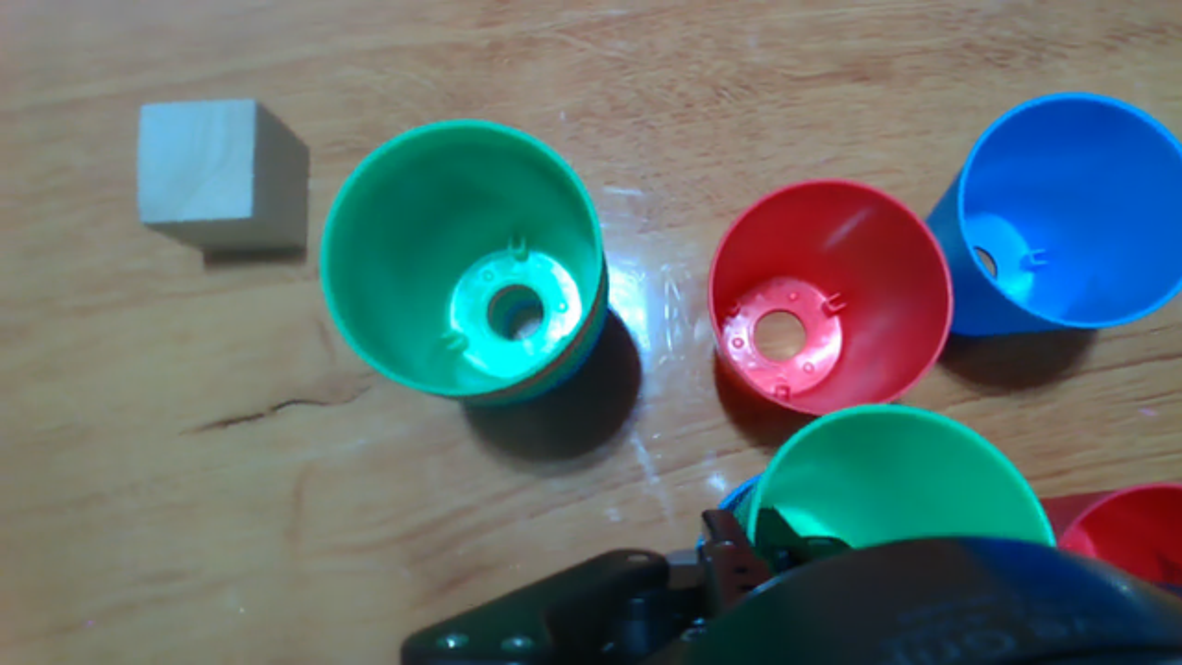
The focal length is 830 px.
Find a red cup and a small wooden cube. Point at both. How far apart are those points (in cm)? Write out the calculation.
Red cup: at (832, 257), depth ≈ 32.7 cm
Small wooden cube: at (224, 156), depth ≈ 32.7 cm
Offset across the image ≈ 24.0 cm
Depth offset = 32.7 − 32.7 = 0.0 cm
Straight-line distance = √(offset across the image² + depth offset²) = √(24.0² + 0.0²) = 24.0 cm
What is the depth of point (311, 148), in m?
0.380
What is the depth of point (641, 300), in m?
0.362
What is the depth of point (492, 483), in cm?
35.5
